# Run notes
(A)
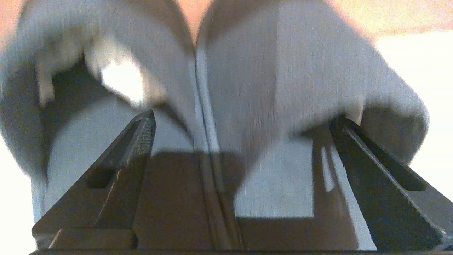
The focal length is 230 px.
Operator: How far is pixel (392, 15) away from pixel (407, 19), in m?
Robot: approx. 0.013 meters
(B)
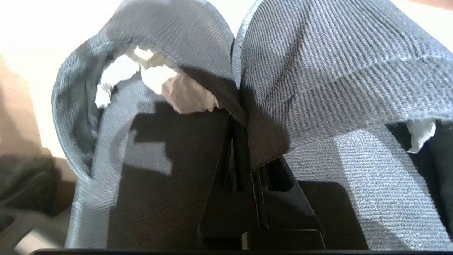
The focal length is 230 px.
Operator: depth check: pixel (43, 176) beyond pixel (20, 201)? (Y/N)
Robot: Y
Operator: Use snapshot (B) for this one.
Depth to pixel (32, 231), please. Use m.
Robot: approx. 0.259 meters
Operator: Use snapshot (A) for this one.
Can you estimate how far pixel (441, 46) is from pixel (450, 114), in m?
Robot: approx. 0.067 meters
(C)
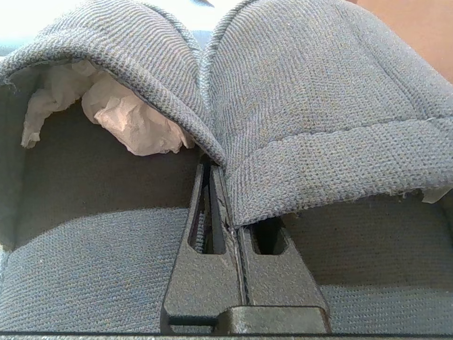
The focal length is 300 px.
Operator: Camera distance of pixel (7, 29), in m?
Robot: approx. 0.570 meters
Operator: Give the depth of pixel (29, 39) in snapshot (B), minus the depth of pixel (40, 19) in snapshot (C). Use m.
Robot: -0.192 meters
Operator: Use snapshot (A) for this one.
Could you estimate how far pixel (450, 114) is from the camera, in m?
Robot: approx. 0.160 meters
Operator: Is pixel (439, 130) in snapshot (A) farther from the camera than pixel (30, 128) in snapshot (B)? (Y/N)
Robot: N
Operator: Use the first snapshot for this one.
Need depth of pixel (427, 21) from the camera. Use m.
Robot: approx. 0.195 meters
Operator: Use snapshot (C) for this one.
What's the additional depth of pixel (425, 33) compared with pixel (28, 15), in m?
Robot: approx. 0.614 meters
